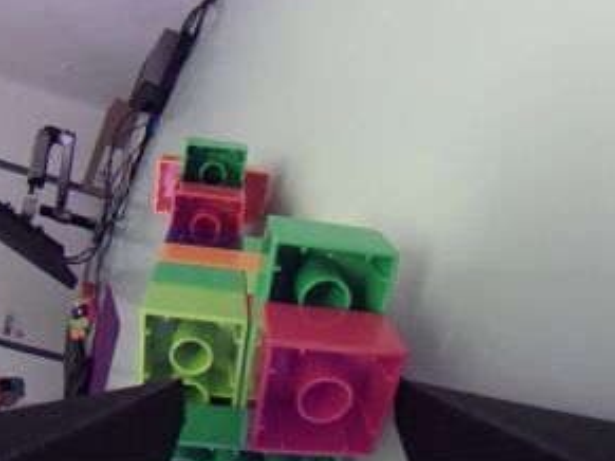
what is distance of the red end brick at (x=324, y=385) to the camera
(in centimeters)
10.9 centimeters.

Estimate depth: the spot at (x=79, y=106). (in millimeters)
2381 millimeters.

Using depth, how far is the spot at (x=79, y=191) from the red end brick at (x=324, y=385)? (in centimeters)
250.9 centimeters.

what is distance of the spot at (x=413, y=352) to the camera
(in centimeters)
14.9 centimeters.

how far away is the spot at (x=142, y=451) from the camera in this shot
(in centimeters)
8.8 centimeters.

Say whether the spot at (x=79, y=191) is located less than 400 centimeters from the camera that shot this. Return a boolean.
True

